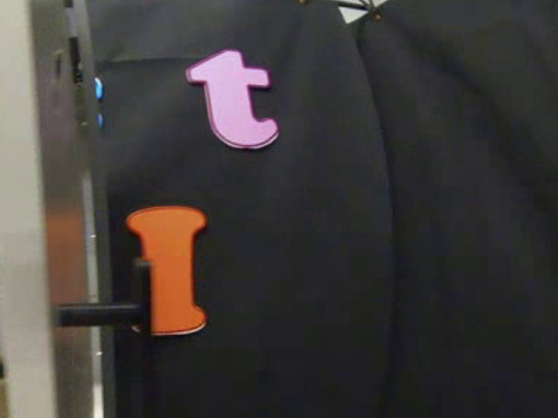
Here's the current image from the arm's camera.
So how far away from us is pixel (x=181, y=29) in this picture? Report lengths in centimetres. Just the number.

95.1

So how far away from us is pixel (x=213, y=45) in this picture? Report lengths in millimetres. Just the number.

965

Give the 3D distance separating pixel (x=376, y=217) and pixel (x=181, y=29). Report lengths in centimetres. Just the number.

58.5

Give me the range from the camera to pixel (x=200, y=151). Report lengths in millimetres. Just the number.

919

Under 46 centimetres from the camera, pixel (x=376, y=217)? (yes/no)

No.

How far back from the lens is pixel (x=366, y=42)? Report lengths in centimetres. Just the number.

106.8

